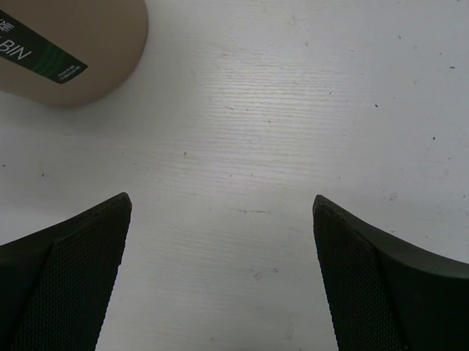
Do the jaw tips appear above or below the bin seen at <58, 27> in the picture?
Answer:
In the picture, the jaw tips are below the bin seen at <58, 27>.
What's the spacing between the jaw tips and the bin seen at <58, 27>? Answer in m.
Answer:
Distance is 0.158 m.
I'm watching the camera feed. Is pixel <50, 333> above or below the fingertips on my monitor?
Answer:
Pixel <50, 333> appears below the fingertips in the camera image.
